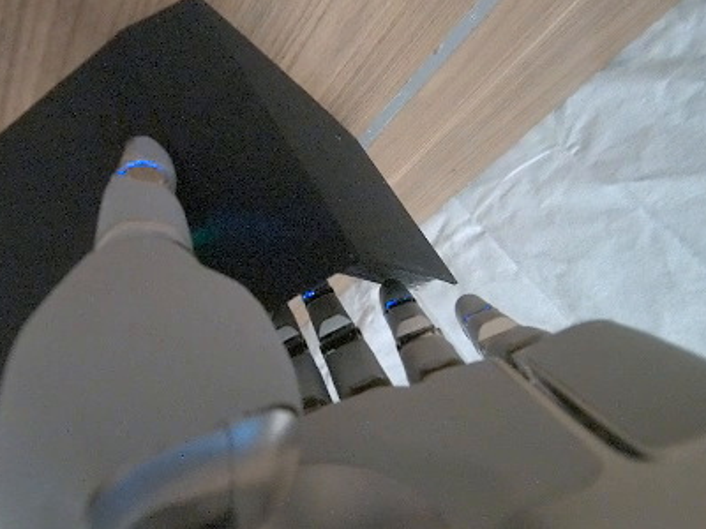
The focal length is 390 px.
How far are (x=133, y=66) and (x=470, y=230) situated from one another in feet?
1.53

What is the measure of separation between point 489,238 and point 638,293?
14.9cm

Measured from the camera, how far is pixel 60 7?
0.421ft

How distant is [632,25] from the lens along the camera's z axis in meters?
0.45

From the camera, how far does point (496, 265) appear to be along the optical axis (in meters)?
0.53

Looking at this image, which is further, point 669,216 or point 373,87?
point 669,216

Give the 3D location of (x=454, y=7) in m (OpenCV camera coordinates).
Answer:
(0.057, -0.142, 0.266)

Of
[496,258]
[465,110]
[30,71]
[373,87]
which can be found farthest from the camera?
[496,258]

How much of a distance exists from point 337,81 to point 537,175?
0.34m

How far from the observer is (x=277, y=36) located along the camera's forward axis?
0.650ft

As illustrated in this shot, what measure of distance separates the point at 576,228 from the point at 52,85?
504 mm

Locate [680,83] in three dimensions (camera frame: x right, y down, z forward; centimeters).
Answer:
(30.4, -15.6, 46.2)

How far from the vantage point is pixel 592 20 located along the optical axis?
15.33 inches

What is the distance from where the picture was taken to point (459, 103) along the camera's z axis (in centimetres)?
36.6

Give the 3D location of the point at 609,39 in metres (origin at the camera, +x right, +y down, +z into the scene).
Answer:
(0.234, -0.194, 0.445)

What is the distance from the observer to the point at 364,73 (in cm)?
26.0

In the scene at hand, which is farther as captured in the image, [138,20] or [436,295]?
[436,295]

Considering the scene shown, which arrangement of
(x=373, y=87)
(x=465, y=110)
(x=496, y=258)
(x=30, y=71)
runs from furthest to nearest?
(x=496, y=258) → (x=465, y=110) → (x=373, y=87) → (x=30, y=71)

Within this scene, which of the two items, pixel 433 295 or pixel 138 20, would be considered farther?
pixel 433 295

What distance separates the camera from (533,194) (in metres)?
0.52

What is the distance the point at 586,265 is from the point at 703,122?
5.78 inches

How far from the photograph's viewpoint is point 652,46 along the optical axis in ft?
1.55

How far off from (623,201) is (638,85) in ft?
0.35
